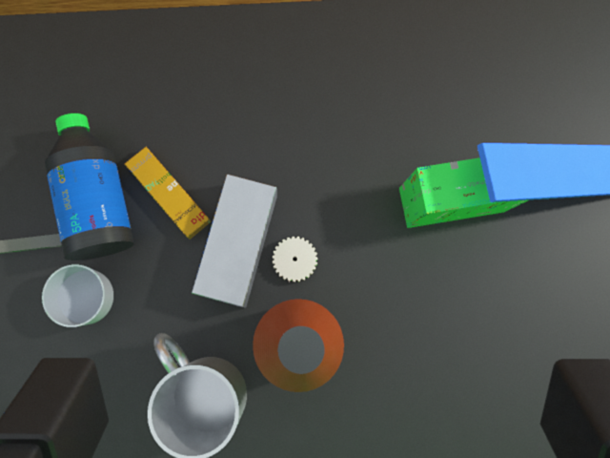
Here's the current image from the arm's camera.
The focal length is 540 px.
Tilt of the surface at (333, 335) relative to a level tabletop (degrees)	63
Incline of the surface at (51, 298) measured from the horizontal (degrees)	87
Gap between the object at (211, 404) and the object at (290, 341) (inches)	1.2
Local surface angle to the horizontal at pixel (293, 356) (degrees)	0
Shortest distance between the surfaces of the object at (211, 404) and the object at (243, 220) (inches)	1.7
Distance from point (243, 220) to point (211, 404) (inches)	7.3
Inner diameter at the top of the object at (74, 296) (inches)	2.2
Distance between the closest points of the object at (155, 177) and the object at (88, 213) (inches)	0.3
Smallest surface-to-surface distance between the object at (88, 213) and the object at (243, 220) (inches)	2.8
